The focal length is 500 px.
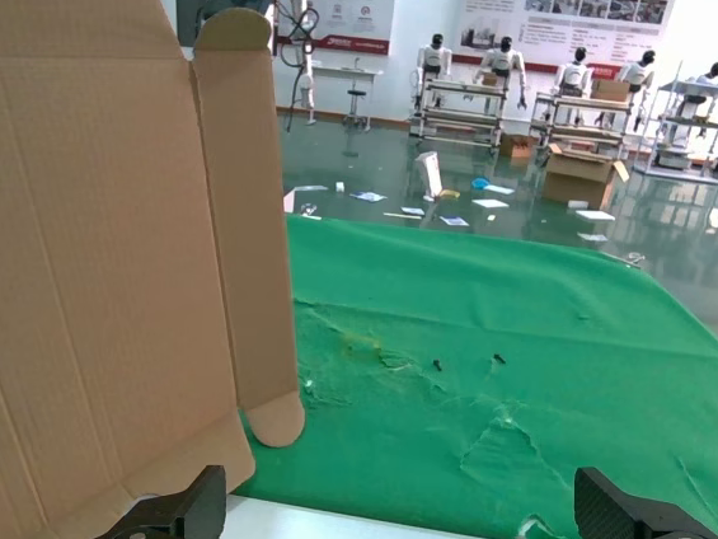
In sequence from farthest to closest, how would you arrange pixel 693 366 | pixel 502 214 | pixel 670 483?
pixel 502 214 → pixel 693 366 → pixel 670 483

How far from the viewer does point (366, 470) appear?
1.130ft

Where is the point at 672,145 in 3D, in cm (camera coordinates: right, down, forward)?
(358.2, -141.5, 561.2)

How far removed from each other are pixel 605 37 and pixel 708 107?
4.545 ft

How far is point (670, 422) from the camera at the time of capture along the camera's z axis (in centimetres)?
42.4

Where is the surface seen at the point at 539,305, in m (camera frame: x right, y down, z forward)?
(0.222, 0.045, 0.610)

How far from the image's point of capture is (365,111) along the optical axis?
6.586 metres

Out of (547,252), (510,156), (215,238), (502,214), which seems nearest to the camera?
(215,238)

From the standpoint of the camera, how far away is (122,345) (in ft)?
0.849

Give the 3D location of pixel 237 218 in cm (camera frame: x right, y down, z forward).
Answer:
(-7.1, -3.0, 28.9)

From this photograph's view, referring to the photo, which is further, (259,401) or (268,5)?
(268,5)

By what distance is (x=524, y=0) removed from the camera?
584.2cm

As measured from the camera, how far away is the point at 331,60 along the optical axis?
6.556 m

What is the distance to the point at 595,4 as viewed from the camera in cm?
567.9

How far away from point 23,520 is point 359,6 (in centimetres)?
693.5

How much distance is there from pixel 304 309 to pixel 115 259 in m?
0.318

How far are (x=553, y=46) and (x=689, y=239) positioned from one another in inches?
123.10

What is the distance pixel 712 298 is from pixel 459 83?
164.40 inches

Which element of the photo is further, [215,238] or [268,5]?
[268,5]

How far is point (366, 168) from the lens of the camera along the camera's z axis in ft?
15.938

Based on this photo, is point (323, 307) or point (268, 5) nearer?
point (323, 307)

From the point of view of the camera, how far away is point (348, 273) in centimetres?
65.1

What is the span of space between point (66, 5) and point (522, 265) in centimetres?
63.7
